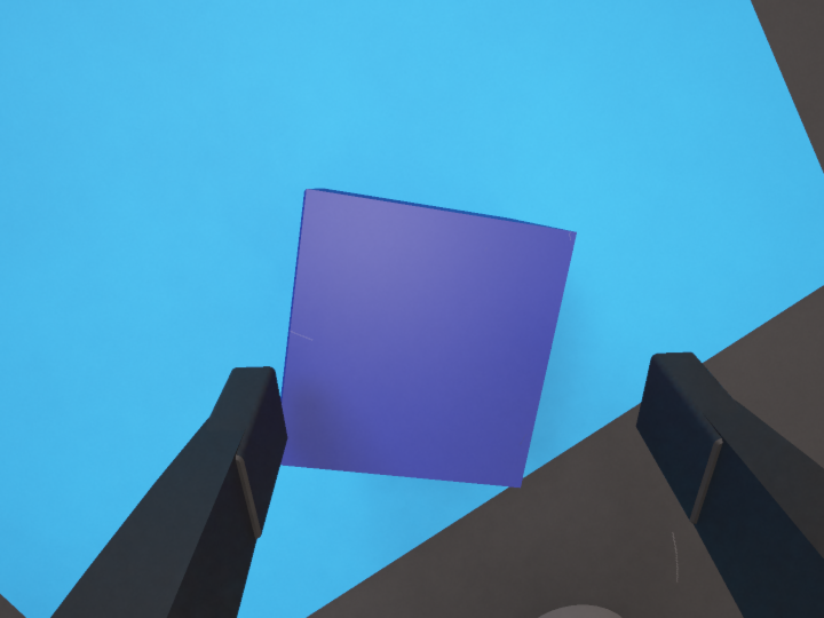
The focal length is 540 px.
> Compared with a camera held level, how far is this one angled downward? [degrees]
76°
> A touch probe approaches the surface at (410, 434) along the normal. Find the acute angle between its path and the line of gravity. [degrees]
0°
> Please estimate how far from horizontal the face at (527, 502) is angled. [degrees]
0°
